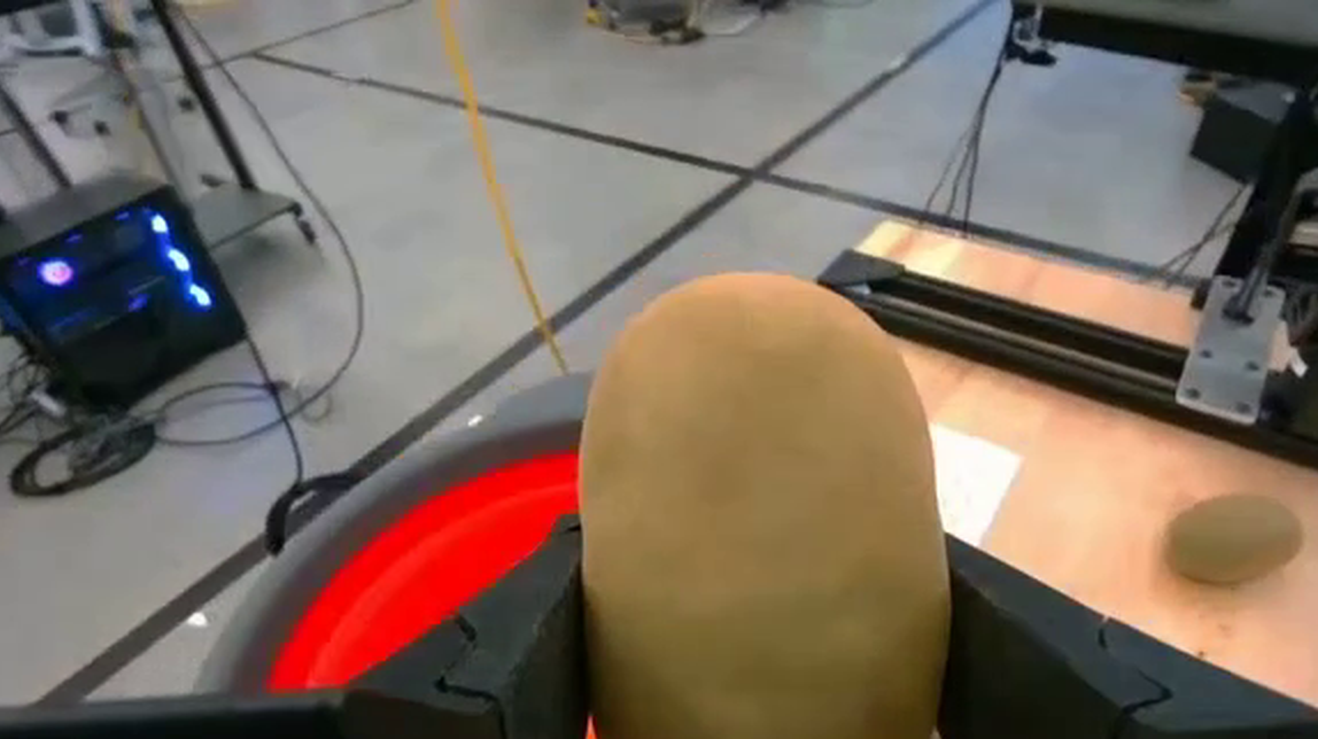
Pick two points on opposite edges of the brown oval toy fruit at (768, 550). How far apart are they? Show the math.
Real span ≈ 4.1 cm
Edge pixels: (584, 550), (942, 550)
Apparent span = 942 - 584 = 358 px
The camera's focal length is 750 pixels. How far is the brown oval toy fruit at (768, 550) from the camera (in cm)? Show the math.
Distance = focal length · real span / apparent span = 750 · 4.1 / 358 = 8.6 cm
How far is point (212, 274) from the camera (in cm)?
225.5
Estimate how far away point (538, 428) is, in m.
0.27
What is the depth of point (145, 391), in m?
2.18
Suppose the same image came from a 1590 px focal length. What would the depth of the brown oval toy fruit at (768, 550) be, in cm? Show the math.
Distance = focal length · real span / apparent span = 1590 · 4.1 / 358 = 18.2 cm
